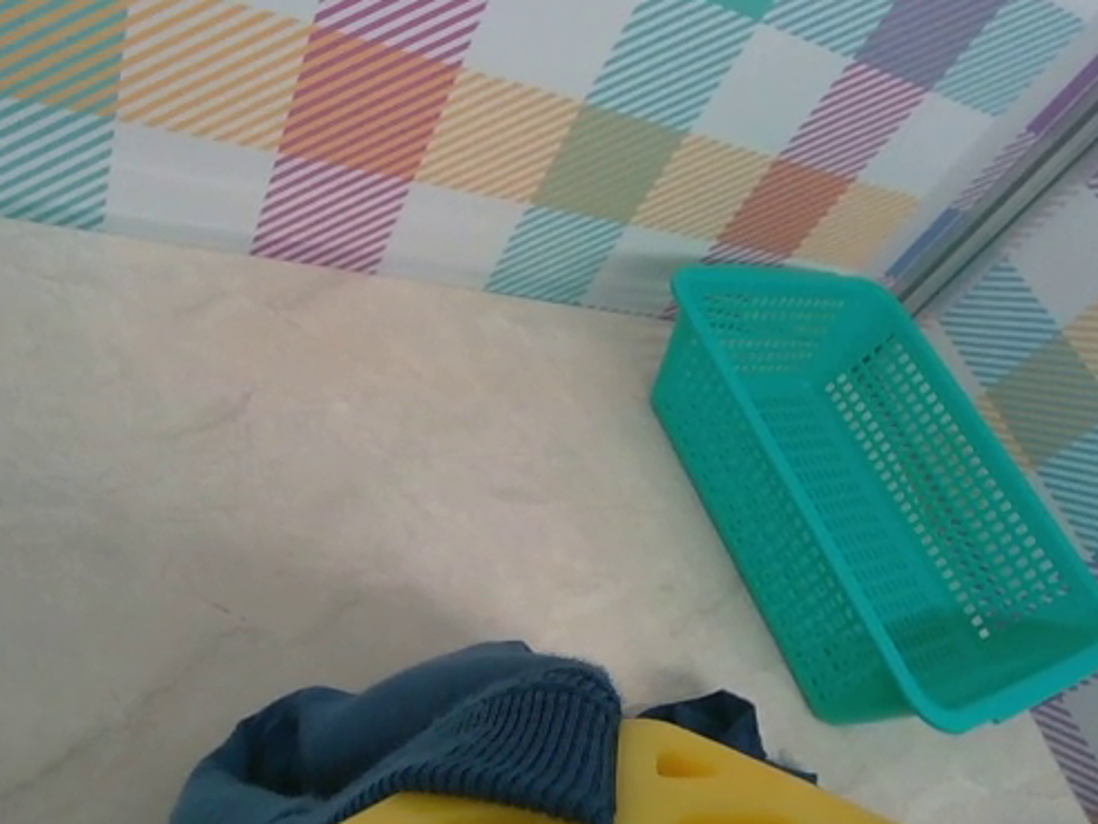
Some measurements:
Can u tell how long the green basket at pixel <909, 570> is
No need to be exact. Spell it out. thirty-five centimetres
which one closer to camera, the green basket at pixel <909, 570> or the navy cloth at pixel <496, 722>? the navy cloth
